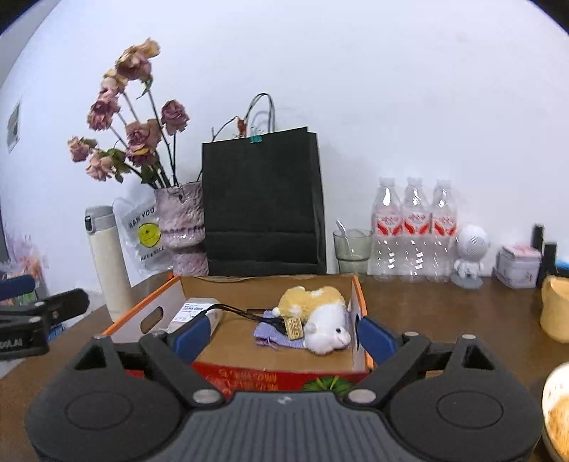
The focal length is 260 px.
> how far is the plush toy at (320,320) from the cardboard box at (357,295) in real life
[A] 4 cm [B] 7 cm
[B] 7 cm
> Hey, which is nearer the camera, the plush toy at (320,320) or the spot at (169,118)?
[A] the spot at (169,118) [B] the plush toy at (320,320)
[B] the plush toy at (320,320)
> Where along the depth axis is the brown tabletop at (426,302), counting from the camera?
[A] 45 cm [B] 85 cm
[A] 45 cm
